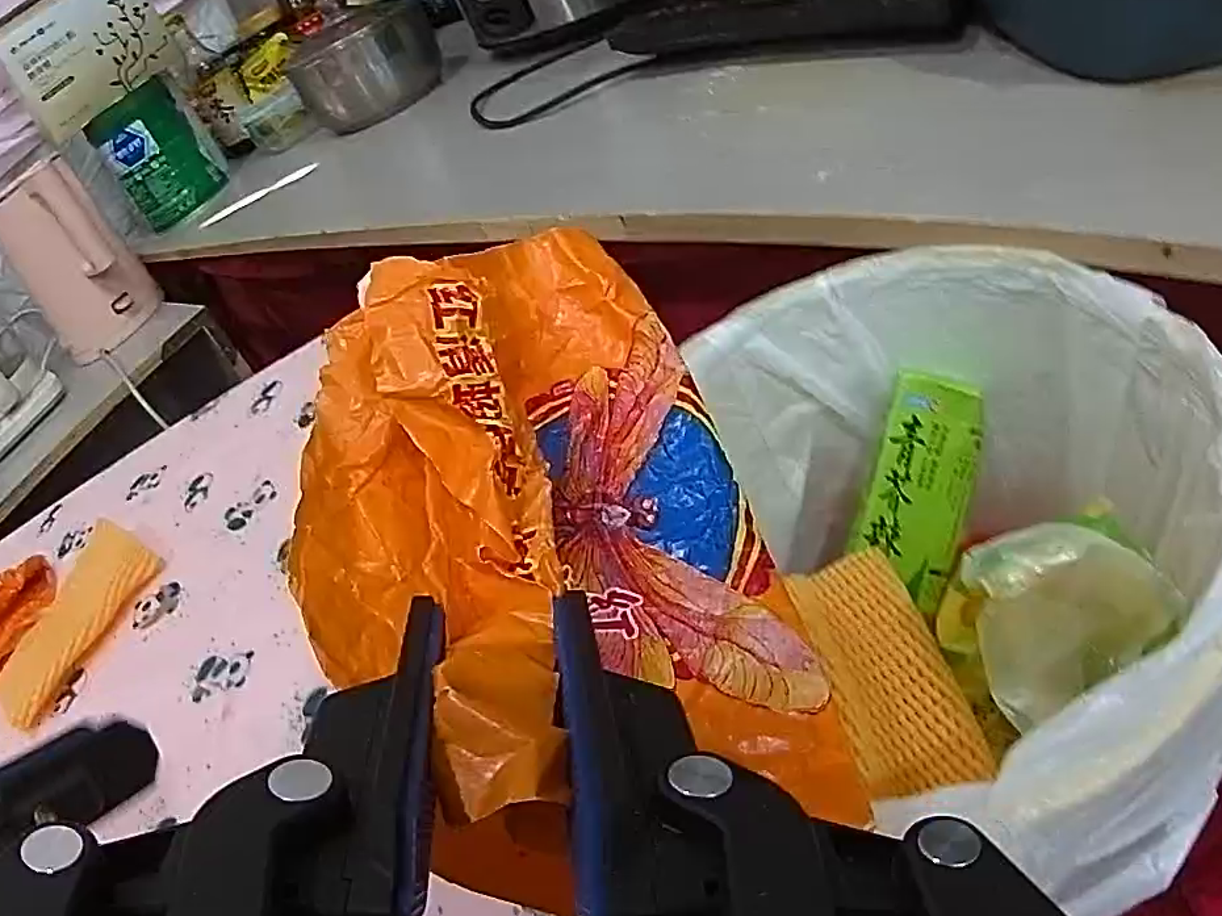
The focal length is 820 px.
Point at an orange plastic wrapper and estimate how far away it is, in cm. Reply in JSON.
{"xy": [513, 438], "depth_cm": 14.6}
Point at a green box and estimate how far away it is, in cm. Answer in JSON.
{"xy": [923, 480], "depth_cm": 32.8}
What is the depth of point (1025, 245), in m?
0.280
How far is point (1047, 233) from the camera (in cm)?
26.9
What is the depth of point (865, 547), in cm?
33.1
